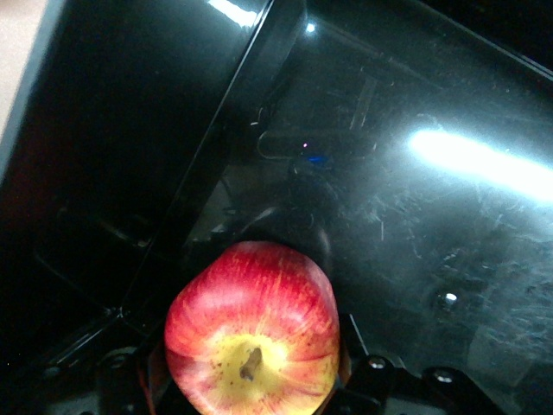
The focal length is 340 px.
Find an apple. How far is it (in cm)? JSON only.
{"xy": [252, 330], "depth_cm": 11.3}
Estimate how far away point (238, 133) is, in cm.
16.6
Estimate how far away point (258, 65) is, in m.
0.159
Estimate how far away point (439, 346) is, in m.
0.173
